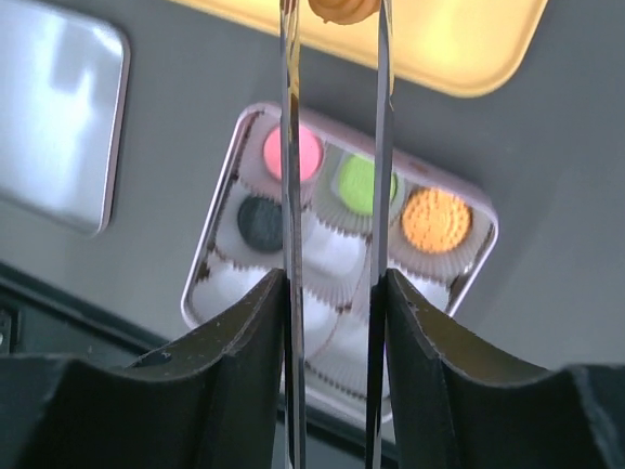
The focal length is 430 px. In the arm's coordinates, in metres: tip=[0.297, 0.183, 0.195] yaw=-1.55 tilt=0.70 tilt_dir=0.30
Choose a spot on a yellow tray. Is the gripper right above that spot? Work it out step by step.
Yellow tray: at (466, 10)
Where the gripper would land: (388, 203)
Offset right in the picture ~ 0.046 m
Offset up in the picture ~ 0.129 m
Picture right, in the arm's axes = (cos(yaw), sin(yaw)) = (cos(-1.55), sin(-1.55)) = (0.021, -1.000)
Picture up, in the arm's axes = (-sin(yaw), cos(yaw)) = (1.000, 0.021)
Move = offset right * picture right + offset up * picture up = 0.046 * (0.021, -1.000) + 0.129 * (1.000, 0.021) = (0.130, -0.043) m
Goal = tip + move = (0.297, 0.183) + (0.130, -0.043) = (0.427, 0.140) m
Length of the move = sqrt(0.130**2 + (-0.043)**2) = 0.137 m
Lined up (within 0.02 m)? 0.137 >= 0.02, so no
